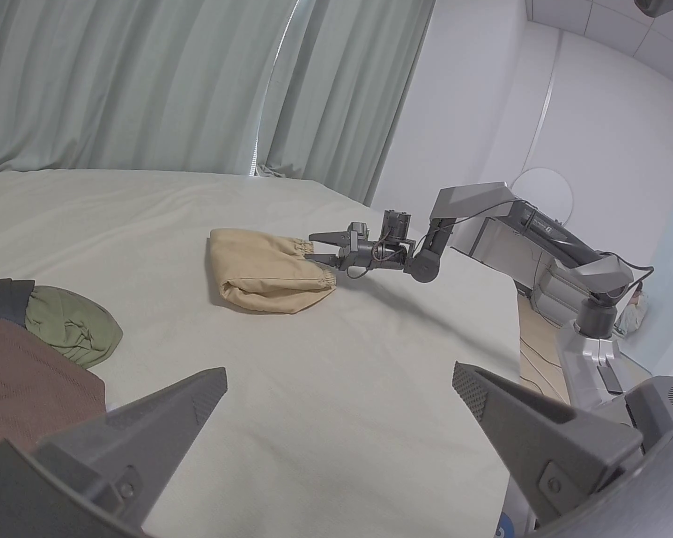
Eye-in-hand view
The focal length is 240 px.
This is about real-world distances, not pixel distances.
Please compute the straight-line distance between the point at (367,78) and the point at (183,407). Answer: roughly 207.3 centimeters
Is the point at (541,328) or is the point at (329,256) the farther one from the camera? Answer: The point at (541,328), it's more distant.
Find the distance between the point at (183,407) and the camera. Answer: 6.7 centimeters.
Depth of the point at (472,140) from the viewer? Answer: The point at (472,140) sits about 173.9 centimeters away.
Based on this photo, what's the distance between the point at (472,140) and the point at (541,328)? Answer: My estimate is 174.9 centimeters.
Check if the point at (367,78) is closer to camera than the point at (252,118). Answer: No.
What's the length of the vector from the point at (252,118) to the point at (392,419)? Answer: My estimate is 142.7 centimeters.
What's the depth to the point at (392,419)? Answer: 28.4 centimeters or so.
